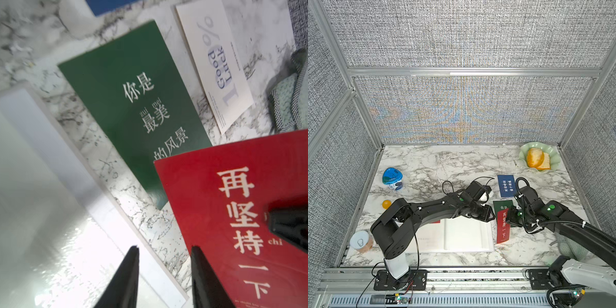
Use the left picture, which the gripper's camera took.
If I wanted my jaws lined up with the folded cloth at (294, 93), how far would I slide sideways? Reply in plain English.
Measured sideways from the fingers, the position of the folded cloth at (294, 93) is 23.6cm right.
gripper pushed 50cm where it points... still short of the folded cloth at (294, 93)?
no
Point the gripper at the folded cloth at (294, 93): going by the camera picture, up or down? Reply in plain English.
To point straight at the folded cloth at (294, 93), the robot's hand shifts in its camera picture up.
